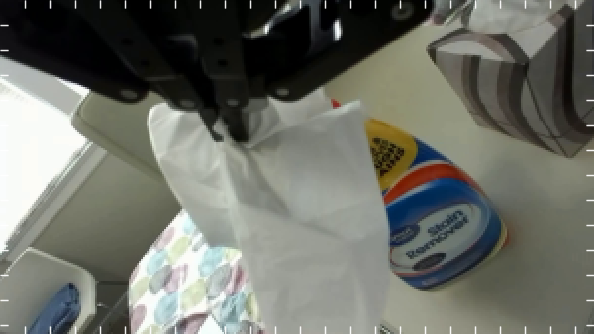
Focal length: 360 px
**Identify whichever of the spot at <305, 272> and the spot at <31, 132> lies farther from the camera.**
the spot at <31, 132>

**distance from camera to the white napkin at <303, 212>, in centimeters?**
16.7 cm

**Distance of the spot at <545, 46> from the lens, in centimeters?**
27.4 cm

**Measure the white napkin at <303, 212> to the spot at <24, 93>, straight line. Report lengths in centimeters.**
233.8 cm

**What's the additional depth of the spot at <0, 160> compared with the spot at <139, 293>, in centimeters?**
30.1 cm

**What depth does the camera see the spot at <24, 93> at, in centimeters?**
192.5 cm

